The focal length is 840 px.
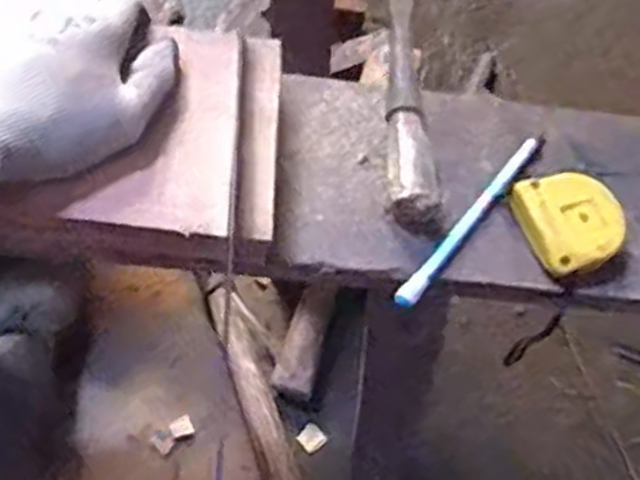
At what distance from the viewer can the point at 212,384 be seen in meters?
0.898

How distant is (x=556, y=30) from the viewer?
1360mm

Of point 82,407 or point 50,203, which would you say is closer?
point 50,203

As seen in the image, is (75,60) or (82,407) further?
(82,407)

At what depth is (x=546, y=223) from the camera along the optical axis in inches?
19.71

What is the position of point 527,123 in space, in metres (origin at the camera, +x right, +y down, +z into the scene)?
(0.132, -0.075, 0.555)

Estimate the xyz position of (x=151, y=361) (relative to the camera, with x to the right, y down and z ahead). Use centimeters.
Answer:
(-18.4, 13.2, 89.5)

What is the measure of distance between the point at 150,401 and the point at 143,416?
0.017 m

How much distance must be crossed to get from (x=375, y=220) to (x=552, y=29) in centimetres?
97.6

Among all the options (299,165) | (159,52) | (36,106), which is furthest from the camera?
(299,165)

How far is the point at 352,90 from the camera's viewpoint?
53.7 cm

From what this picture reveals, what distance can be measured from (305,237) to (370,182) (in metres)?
0.057

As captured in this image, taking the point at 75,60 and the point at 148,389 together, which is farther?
the point at 148,389

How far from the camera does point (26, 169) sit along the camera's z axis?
1.325 ft

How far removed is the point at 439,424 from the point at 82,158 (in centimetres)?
59.3

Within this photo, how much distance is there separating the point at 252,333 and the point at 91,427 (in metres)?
0.202

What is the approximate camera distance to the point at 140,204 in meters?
0.439

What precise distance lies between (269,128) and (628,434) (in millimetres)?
683

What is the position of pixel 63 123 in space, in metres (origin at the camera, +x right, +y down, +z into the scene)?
(-0.129, -0.058, 0.408)

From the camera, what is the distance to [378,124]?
0.529 m

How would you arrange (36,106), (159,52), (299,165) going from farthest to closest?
(299,165) > (159,52) > (36,106)

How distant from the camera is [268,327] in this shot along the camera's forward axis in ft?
3.103

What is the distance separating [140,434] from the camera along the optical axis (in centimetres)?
87.2
